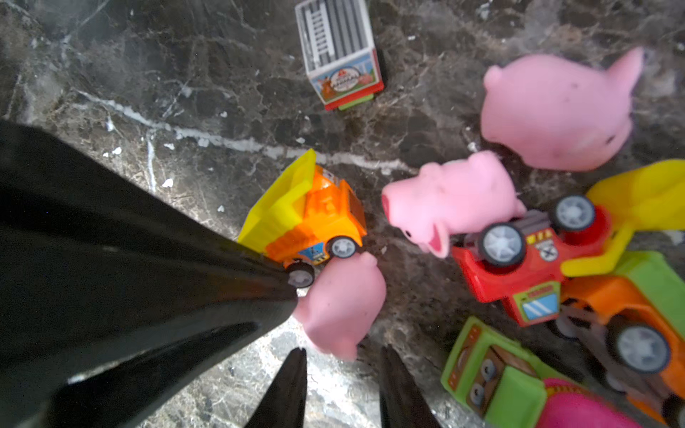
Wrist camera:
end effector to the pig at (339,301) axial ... 1.0 centimeters
